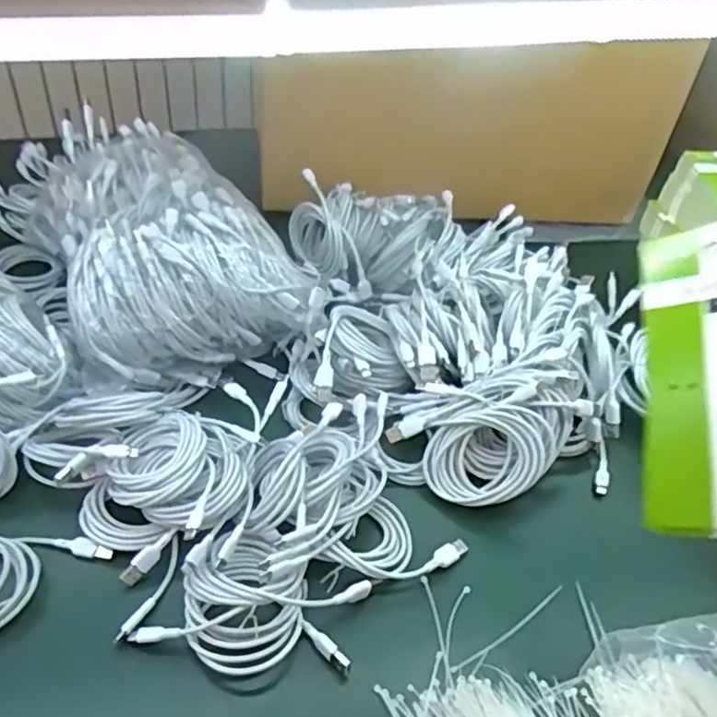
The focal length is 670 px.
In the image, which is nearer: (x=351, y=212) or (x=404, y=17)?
(x=404, y=17)

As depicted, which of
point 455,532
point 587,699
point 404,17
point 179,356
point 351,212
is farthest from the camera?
point 351,212

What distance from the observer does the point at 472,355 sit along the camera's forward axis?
606mm

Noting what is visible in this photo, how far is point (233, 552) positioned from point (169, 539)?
0.05 metres

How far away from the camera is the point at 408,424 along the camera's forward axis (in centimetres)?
58.4

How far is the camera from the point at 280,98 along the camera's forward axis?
79.7 cm

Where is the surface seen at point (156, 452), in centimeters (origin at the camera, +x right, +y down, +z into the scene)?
(-16.7, 7.8, 54.1)

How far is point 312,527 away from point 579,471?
0.27m

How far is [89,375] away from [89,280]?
8.3 centimetres

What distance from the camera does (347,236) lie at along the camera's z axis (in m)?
0.75

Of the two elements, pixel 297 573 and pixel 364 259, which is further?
pixel 364 259

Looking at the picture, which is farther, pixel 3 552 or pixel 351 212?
pixel 351 212

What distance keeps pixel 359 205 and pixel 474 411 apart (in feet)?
0.94

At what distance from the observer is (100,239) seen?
581mm

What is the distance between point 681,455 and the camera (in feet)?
1.38

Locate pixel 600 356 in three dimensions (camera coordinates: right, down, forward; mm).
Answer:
(220, 1, 641)

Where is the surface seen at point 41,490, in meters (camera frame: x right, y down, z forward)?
(-0.280, 0.115, 0.566)

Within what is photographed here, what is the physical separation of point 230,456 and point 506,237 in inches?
15.81

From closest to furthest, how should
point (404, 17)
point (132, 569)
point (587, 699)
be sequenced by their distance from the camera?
point (404, 17) < point (587, 699) < point (132, 569)

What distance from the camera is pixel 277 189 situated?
0.85 meters

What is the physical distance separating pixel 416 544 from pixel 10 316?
38.5 centimetres

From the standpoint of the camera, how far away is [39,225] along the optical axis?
72.3cm

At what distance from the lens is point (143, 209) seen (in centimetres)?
65.5
